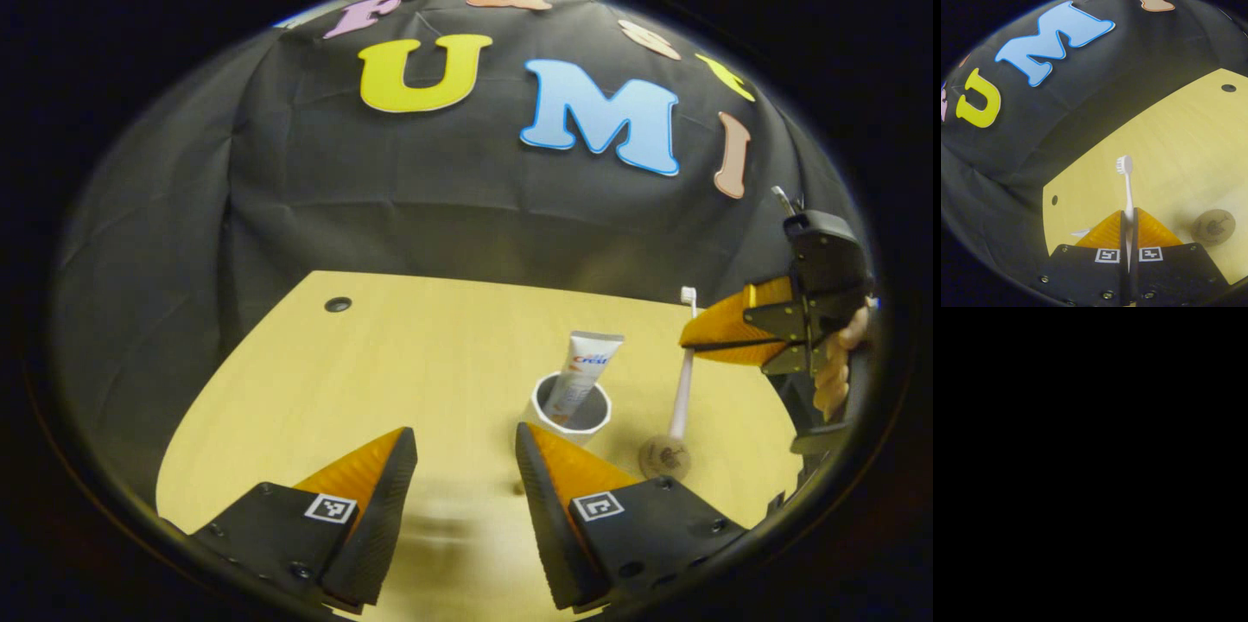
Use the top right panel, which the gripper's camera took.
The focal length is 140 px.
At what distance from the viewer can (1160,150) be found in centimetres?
37.1

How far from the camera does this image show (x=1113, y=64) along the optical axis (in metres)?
0.362

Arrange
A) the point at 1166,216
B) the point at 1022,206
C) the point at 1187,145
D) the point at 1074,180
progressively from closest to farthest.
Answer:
the point at 1166,216
the point at 1187,145
the point at 1074,180
the point at 1022,206

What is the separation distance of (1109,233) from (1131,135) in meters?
0.458

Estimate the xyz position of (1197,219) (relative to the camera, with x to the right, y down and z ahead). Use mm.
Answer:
(203, 149, 197)

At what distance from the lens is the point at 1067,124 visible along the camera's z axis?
1.853ft

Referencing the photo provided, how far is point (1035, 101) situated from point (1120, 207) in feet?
1.660

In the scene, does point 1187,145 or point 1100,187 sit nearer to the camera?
point 1187,145

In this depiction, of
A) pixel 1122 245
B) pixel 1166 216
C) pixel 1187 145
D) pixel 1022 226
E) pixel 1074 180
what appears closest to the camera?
pixel 1122 245

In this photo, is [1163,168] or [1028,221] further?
[1028,221]

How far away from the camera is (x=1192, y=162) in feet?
0.921

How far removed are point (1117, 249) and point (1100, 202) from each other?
1.271ft

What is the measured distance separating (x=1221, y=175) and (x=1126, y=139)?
358mm

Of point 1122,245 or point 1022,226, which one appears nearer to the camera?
point 1122,245

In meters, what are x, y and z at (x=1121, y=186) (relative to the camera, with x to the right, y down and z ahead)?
(0.079, 0.112, 0.406)

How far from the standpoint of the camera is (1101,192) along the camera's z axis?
460mm

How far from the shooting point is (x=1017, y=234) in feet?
2.235

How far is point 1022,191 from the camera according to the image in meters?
0.832

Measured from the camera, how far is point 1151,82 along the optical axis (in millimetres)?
416

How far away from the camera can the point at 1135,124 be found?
1.728ft

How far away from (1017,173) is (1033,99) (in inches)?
21.72

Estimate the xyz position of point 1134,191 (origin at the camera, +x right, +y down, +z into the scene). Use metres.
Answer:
(0.108, 0.116, 0.359)

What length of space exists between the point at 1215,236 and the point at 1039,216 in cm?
86.4
